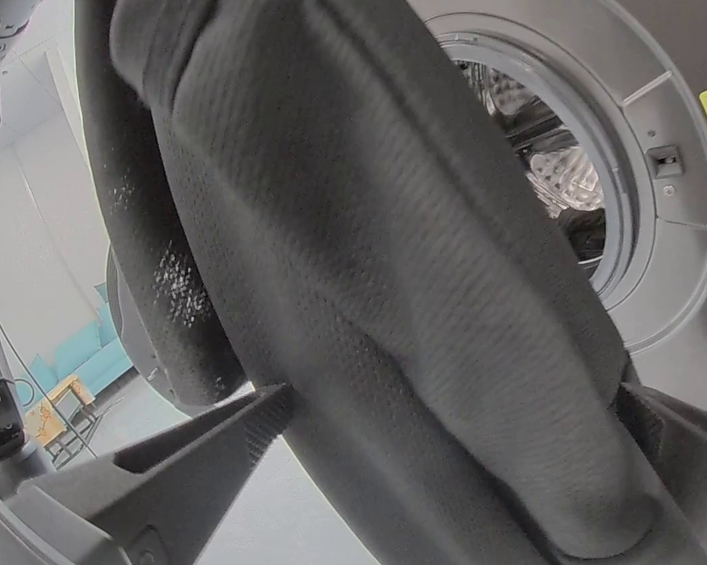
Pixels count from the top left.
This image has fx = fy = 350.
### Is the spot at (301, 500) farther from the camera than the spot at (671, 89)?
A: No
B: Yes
B

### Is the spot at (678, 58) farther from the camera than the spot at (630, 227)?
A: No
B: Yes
A

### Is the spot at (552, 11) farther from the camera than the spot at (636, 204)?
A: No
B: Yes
A

